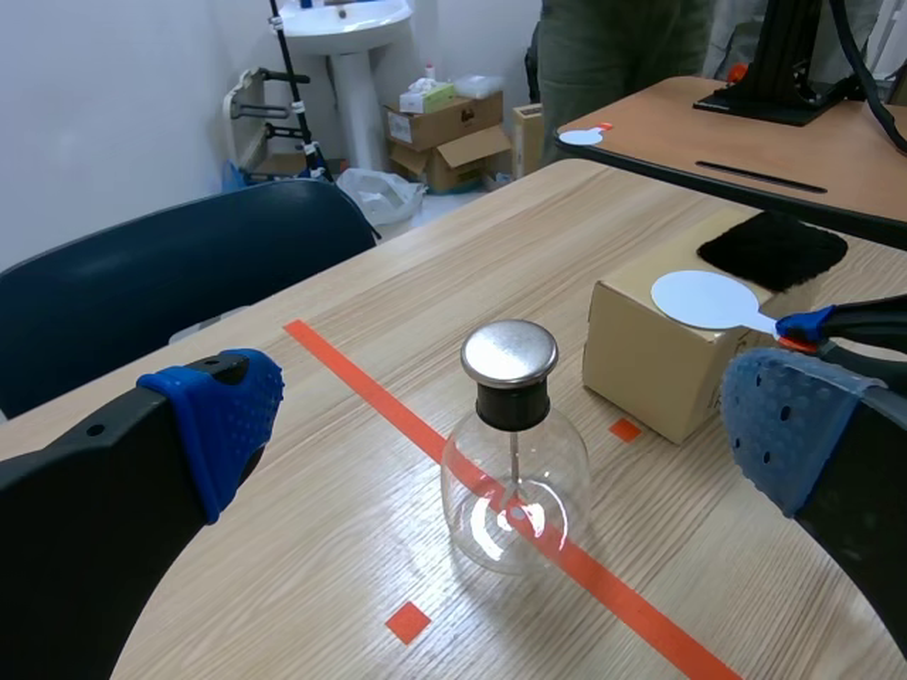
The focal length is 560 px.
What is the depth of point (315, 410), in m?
0.470
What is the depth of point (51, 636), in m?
0.065
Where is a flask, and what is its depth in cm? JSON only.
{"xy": [512, 486], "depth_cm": 31.2}
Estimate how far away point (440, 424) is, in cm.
45.0
